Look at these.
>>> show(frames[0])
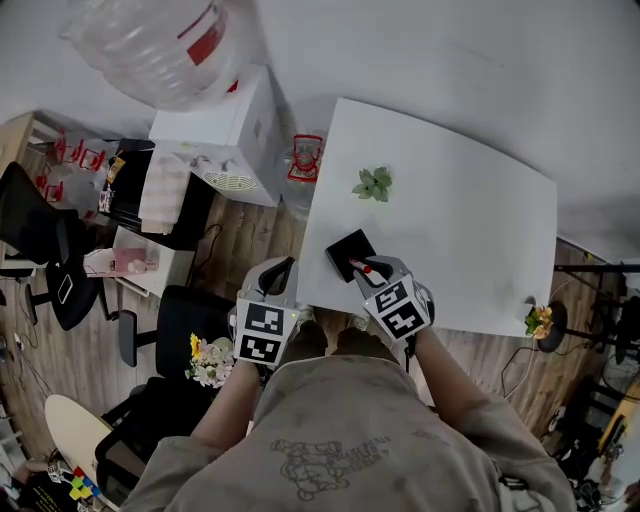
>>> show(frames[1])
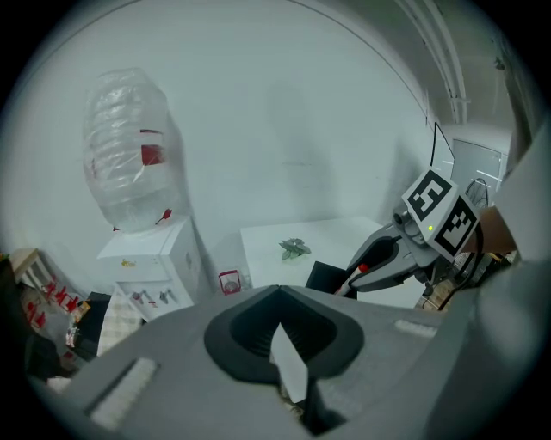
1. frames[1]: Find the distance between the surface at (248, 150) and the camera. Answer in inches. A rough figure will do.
20 inches
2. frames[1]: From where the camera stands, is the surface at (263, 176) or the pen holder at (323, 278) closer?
the pen holder at (323, 278)
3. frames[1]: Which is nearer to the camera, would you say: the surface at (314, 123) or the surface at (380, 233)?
the surface at (380, 233)
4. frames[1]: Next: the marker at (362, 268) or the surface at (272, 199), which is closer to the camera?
the marker at (362, 268)
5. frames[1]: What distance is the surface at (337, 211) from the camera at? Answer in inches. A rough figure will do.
32 inches
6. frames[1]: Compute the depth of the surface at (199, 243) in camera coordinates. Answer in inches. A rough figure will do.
23 inches
